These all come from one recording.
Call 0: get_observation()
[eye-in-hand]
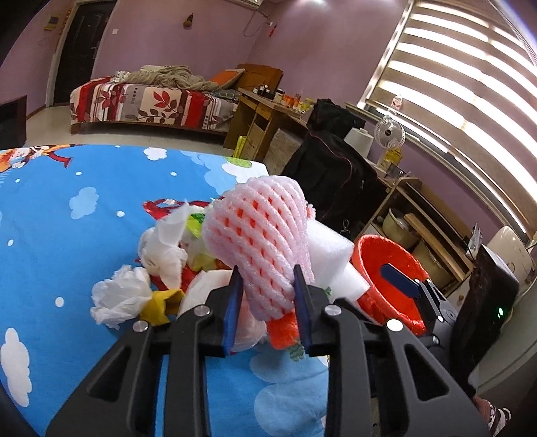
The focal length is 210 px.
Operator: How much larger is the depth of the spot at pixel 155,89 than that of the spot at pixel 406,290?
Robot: 132.1 cm
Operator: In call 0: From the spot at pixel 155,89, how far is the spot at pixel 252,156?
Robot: 125.0 cm
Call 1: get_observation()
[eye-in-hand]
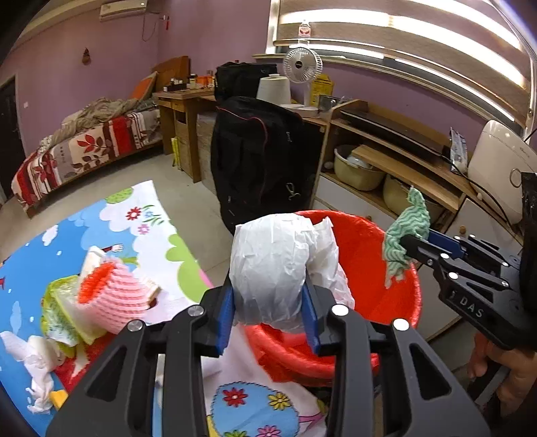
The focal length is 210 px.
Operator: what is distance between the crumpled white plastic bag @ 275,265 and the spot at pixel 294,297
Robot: 1.9 cm
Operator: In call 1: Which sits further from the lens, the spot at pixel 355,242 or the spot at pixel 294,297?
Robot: The spot at pixel 355,242
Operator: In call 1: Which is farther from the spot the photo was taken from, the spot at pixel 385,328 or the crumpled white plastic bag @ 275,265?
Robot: The crumpled white plastic bag @ 275,265
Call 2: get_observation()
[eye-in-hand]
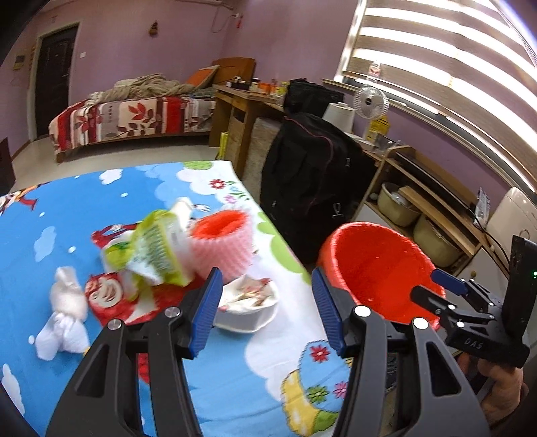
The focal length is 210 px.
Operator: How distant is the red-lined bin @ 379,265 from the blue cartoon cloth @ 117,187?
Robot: 59.9 cm
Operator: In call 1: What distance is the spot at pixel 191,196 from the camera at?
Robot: 145.6 cm
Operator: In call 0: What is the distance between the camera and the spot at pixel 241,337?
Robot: 15.3 cm
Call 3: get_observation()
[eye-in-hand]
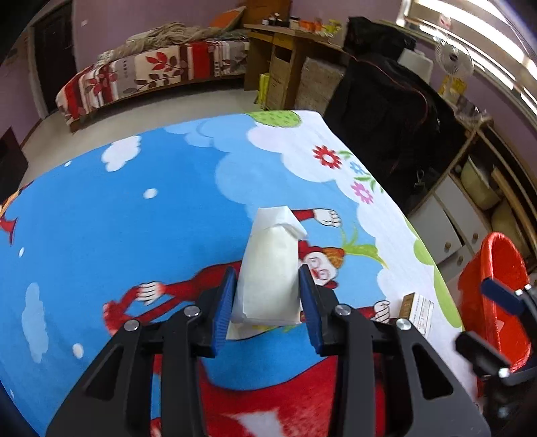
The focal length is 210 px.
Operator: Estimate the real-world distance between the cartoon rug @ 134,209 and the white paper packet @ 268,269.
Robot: 14.2 cm
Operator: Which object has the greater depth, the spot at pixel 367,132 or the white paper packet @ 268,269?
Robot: The spot at pixel 367,132
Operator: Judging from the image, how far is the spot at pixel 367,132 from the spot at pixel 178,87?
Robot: 202.6 cm
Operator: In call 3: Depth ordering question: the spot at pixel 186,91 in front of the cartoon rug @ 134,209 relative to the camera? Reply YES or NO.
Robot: NO
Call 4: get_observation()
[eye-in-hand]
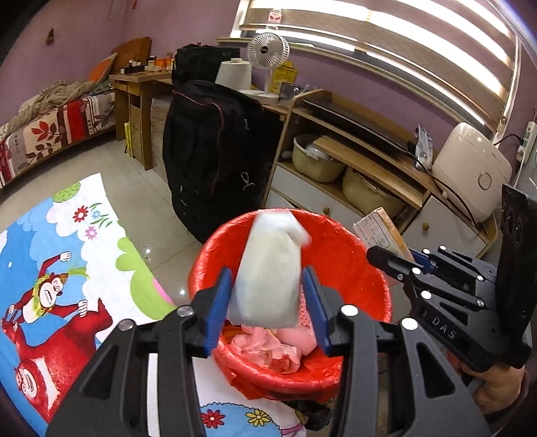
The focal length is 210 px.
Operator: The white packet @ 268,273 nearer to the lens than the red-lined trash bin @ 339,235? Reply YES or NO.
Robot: YES
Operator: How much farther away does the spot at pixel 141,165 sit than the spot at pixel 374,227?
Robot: 123.1 cm
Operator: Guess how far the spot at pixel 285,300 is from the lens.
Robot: 10.6 cm
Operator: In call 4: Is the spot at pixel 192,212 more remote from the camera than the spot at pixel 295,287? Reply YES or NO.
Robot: YES
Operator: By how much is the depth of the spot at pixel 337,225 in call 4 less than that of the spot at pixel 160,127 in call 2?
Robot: 143.8 cm
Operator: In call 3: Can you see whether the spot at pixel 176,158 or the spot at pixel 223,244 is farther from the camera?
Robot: The spot at pixel 176,158
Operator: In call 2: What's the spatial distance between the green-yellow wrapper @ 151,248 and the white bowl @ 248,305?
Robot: 11.6 cm
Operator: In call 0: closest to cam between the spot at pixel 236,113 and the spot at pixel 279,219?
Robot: The spot at pixel 279,219
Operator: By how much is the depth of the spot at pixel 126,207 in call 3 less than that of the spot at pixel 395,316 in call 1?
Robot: 8.0 cm
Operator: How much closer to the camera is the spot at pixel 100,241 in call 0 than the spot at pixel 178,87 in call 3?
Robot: 151.0 cm
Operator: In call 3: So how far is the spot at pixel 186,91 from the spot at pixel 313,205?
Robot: 213.5 cm
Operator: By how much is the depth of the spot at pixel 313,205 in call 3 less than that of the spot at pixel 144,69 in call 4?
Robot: 91.4 cm
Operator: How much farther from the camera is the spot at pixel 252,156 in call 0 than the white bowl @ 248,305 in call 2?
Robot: 144.9 cm
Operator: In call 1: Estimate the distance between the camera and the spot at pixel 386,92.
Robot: 64.1 cm
